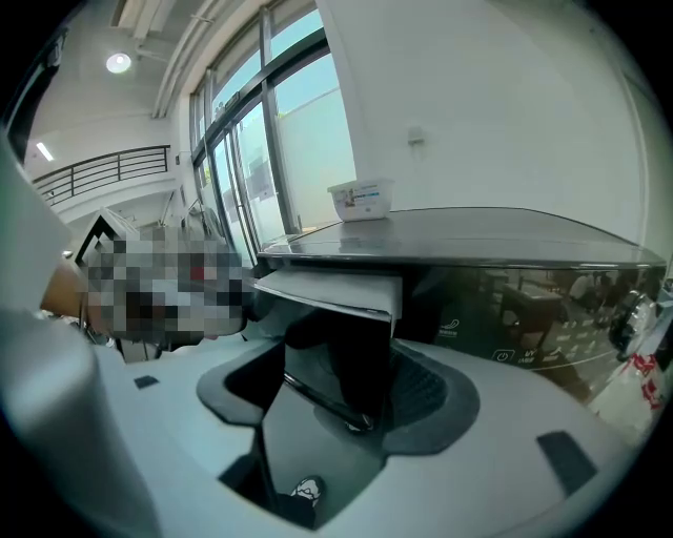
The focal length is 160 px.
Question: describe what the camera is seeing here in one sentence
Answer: A fisheye view past a gripper of a dark, glossy appliance with a touch panel and a plastic container on top, in a bright white room with tall windows.

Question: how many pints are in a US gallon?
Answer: There are 8 US pints in a US gallon.

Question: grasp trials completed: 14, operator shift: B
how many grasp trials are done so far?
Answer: 14 trials

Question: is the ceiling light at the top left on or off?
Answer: It's on.

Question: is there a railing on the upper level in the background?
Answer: Yes, on the left.

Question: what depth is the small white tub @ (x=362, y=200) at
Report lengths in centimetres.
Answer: About 35.2 cm.

